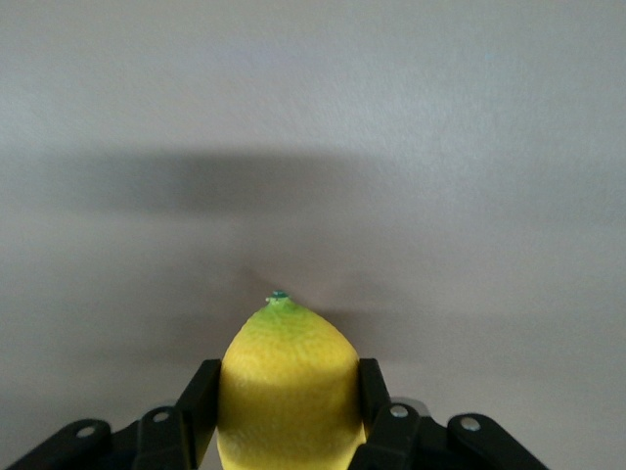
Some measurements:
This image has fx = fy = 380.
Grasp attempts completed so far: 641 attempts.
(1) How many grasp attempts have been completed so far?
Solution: 641 attempts
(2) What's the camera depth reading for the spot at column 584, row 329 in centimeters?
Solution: 20.0
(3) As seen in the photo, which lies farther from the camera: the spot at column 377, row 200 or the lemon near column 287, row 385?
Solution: spot at column 377, row 200
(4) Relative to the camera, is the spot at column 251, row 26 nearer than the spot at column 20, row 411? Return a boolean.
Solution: True
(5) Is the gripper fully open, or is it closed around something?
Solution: The gripper is closed around the lemon, which keeps its jaws apart.
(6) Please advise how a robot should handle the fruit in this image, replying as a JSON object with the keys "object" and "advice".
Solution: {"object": "lemon", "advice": "Apply gentle, even pressure on opposite sides so that the fruit is neither bruised nor allowed to slip."}
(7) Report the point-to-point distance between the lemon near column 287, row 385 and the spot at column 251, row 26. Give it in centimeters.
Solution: 15.6
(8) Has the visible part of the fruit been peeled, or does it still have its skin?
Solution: The visible part of the fruit still has its skin.
